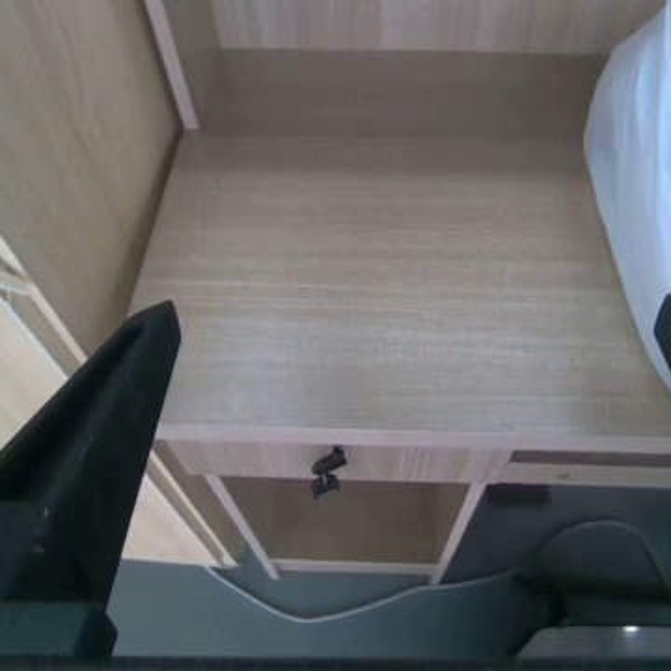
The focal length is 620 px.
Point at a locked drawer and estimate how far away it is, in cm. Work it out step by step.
Pixel: (235, 459)
Endpoints: (177, 457), (503, 467)
Size in pixels = √((503 - 177)² + (467 - 457)²) = 326 px
Real size ≈ 28.0 cm
Distance from the camera = focal length · real size / size in pixels = 620 · 28.0 / 326 = 53.3 cm
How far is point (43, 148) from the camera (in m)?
0.397
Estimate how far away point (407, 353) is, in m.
0.464
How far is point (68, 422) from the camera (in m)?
0.096
